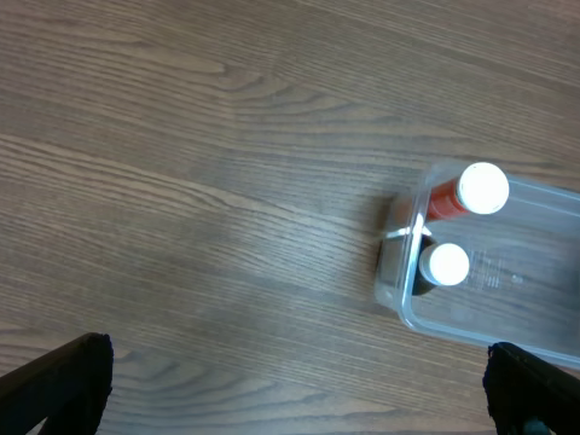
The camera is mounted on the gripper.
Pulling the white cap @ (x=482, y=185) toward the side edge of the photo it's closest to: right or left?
right
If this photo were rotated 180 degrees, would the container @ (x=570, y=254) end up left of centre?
yes
